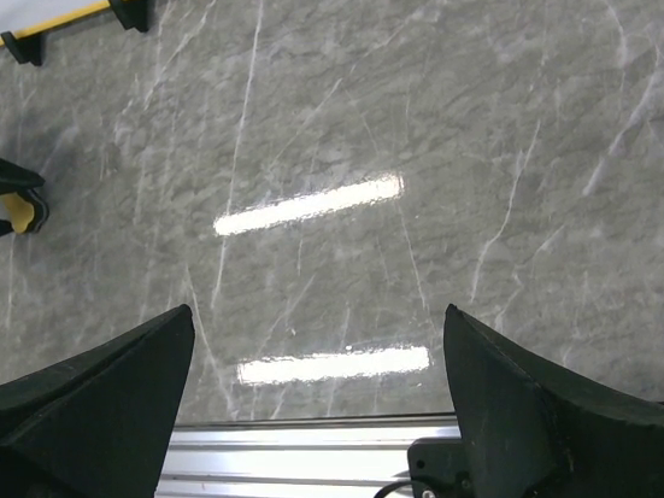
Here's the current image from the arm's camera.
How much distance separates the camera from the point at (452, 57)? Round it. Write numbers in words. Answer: thirty-four centimetres
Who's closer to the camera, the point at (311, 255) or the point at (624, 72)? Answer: the point at (624, 72)
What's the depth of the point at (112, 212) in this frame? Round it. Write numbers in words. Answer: forty-seven centimetres
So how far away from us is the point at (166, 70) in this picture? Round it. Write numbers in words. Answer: forty-four centimetres
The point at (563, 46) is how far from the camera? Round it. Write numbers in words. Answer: thirty-one centimetres
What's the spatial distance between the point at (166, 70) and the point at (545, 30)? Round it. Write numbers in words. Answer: thirty-two centimetres
